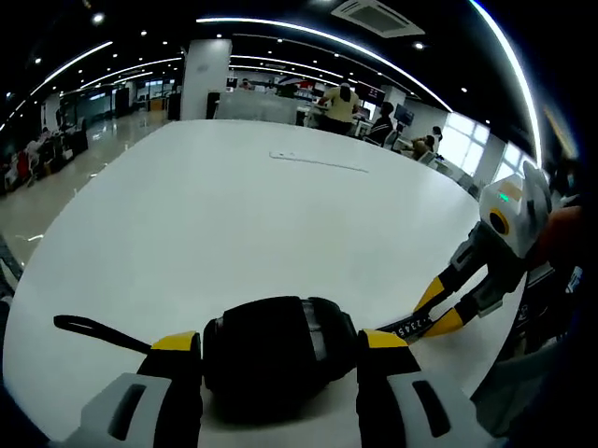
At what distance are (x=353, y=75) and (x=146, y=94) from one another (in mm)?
6038

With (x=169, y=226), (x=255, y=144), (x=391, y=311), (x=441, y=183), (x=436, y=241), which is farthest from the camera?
(x=441, y=183)

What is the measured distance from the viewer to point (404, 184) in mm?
481

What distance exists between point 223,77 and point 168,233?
5.35 meters

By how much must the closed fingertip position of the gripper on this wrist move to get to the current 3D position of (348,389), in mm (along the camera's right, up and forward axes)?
(46, -66, 3)

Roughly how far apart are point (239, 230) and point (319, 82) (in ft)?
21.01

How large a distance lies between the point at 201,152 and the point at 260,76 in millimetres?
6010

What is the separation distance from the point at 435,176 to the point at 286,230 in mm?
870

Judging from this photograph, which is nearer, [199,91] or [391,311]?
[391,311]

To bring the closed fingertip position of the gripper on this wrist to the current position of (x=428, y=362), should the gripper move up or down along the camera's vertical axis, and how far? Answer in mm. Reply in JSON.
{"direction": "down", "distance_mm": 72}

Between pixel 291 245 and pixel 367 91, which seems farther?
pixel 367 91

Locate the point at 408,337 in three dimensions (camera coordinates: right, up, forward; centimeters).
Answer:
(11.8, -9.9, 14.8)

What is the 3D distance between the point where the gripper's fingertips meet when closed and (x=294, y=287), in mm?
74

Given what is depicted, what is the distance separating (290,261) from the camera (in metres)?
0.21

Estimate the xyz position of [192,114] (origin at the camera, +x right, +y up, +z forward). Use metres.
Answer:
(-2.314, 2.947, 3.732)

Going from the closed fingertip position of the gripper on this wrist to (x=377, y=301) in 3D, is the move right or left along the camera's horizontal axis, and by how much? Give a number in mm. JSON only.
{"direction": "right", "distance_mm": 92}

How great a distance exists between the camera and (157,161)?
0.36 metres

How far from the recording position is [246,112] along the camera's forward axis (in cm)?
94.4

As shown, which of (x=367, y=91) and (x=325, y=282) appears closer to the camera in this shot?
(x=325, y=282)

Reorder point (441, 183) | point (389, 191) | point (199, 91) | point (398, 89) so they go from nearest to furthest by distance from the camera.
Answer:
1. point (389, 191)
2. point (441, 183)
3. point (199, 91)
4. point (398, 89)

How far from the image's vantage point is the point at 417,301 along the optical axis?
0.631 ft

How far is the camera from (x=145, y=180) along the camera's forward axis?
0.30 meters

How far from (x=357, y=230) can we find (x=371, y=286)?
97 millimetres

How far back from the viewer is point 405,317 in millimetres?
174

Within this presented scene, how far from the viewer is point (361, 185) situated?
1.318 feet

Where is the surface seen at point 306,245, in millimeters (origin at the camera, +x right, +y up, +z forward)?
(21, -12, 235)

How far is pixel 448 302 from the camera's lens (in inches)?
7.53
